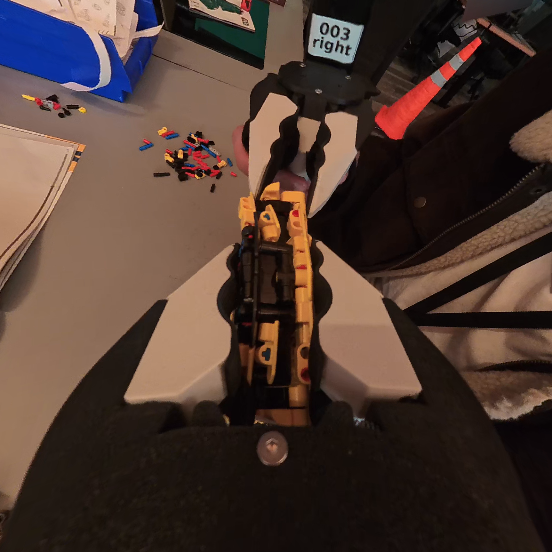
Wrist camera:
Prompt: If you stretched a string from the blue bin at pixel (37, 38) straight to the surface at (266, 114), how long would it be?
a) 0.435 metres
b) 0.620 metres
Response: a

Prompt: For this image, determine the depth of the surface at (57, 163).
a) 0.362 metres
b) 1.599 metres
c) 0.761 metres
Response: a

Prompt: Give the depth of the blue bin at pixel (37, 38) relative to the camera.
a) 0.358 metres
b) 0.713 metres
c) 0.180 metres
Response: a

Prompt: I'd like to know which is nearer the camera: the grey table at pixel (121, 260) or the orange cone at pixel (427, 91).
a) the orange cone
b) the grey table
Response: b

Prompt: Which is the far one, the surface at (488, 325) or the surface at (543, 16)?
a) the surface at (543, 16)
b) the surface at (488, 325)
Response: a

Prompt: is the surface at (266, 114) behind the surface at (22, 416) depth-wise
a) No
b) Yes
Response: a

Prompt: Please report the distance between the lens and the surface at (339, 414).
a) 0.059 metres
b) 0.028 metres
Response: a

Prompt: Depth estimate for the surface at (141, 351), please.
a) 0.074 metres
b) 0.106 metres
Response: a

